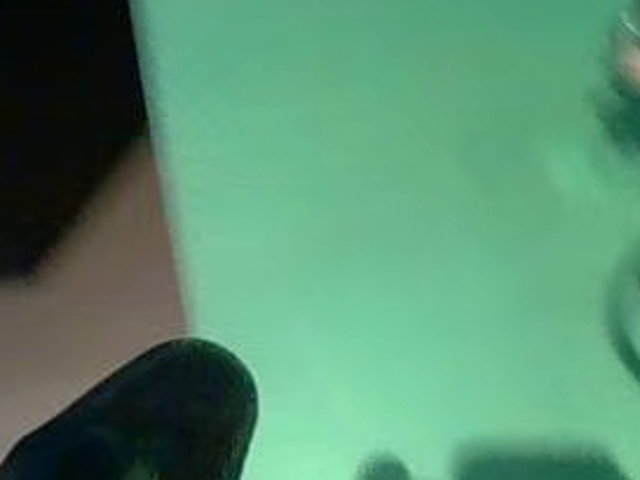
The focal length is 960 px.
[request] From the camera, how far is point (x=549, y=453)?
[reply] 272 millimetres
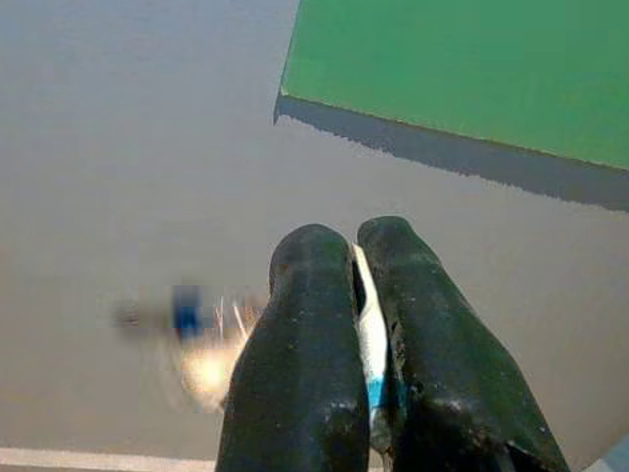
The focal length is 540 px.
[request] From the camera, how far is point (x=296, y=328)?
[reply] 66 millimetres
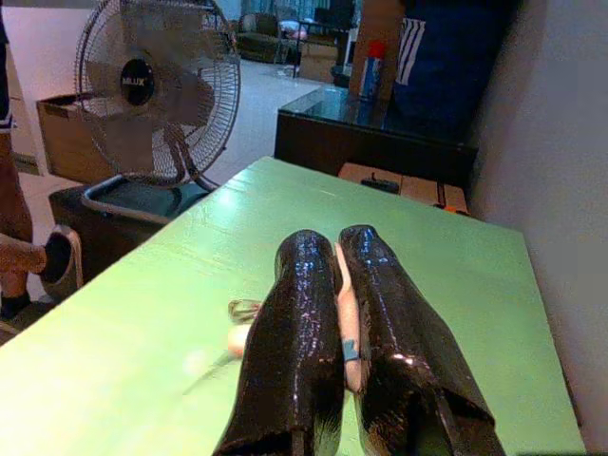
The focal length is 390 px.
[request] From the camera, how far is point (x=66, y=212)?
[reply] 930 millimetres
